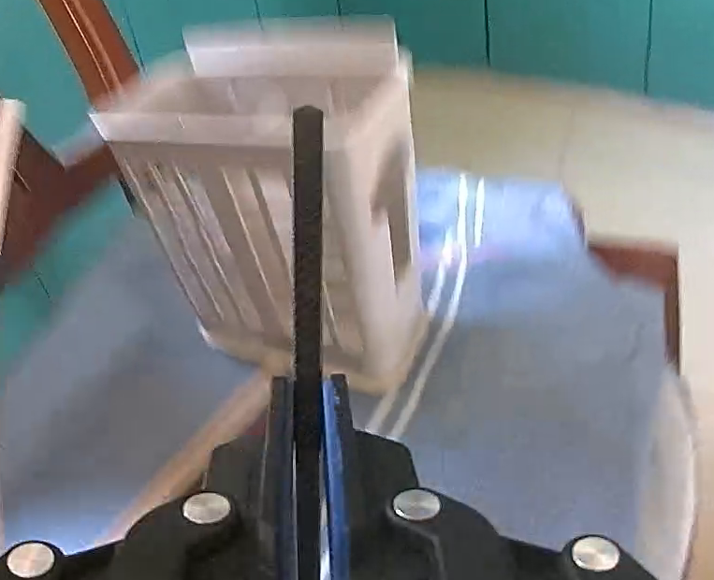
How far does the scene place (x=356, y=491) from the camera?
3.49 inches

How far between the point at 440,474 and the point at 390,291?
93 mm

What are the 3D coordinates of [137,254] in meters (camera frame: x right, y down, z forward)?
(-0.158, -0.024, 0.396)

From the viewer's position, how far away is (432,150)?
1303 mm

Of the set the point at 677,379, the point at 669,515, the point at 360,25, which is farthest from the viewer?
the point at 360,25

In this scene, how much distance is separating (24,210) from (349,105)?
23.3cm

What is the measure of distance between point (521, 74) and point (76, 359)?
1.409 meters

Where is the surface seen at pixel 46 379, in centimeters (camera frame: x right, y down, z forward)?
(-20.0, 6.1, 33.4)

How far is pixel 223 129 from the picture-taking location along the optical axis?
23.0 cm

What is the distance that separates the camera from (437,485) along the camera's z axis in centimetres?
26.4

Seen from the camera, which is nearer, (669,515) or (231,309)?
(669,515)

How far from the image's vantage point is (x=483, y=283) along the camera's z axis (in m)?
0.343

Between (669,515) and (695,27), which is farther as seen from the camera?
(695,27)

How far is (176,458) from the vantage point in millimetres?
293

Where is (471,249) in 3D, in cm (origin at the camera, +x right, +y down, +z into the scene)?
(7.4, -2.6, 36.7)

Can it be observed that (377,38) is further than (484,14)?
No

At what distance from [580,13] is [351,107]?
1.269 metres

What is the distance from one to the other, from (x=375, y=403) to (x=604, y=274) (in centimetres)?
14.7

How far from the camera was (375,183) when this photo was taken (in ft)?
0.786

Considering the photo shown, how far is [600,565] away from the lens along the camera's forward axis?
69 mm

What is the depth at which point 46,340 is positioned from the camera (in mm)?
347

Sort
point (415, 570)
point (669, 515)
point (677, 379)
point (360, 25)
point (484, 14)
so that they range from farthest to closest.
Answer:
point (360, 25) → point (484, 14) → point (677, 379) → point (669, 515) → point (415, 570)

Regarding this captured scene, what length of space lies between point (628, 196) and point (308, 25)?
896 millimetres
